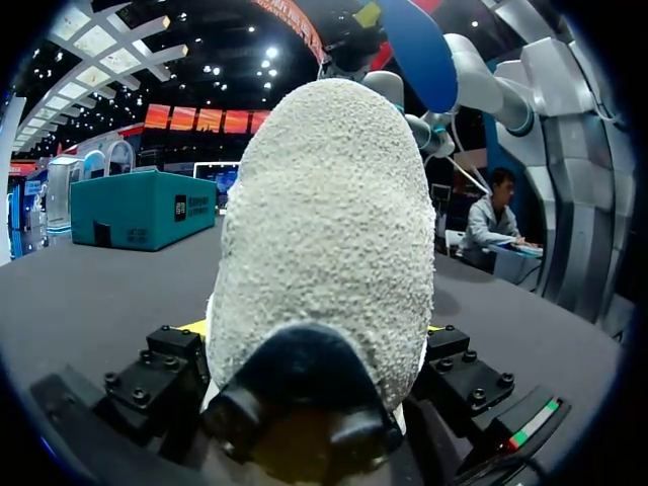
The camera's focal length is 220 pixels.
Compare the spot at (468, 231) with the spot at (443, 97): which one is closer to the camera? -> the spot at (443, 97)
Am I right that the spot at (208, 95) is closer to the camera than the spot at (355, 101), or not? Yes or no? -> no
How much distance separates the camera from the spot at (471, 332)? In centimetres, please. -> 14.2 cm
Report the depth value at the spot at (442, 336). In centimetres, please. -> 6.8 cm
Find the depth of the spot at (165, 333). In centimetres, please. -> 6.2 cm
Give the 3D distance separating the spot at (355, 101) and the spot at (208, 95). In centimetres, please. -> 606.2 cm
